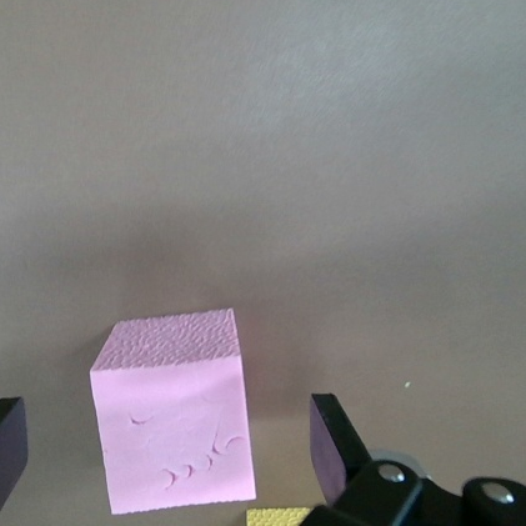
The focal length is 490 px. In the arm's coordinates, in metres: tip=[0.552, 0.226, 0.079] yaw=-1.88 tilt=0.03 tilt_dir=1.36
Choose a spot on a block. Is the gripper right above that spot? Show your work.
Block: at (168, 381)
Going straight down, the gripper lands at: (174, 373)
Gap right in the image ≈ -0.002 m
Gap up in the image ≈ -0.003 m
Image right, in the arm's axes = (cos(yaw), sin(yaw)) = (cos(-1.88), sin(-1.88)) = (-0.304, -0.953)
Image up, in the arm's axes = (-sin(yaw), cos(yaw)) = (0.953, -0.304)
Move = gap right * image right + gap up * image up = -0.002 * (-0.304, -0.953) + (-0.003) * (0.953, -0.304) = (-0.002, 0.003) m
New position = tip + move = (0.552, 0.226) + (-0.002, 0.003) = (0.550, 0.229) m
Length of the move = sqrt((-0.002)^2 + 0.003^2) = 0.004 m
Lined up (within 0.02 m)? 0.004 < 0.02, so yes
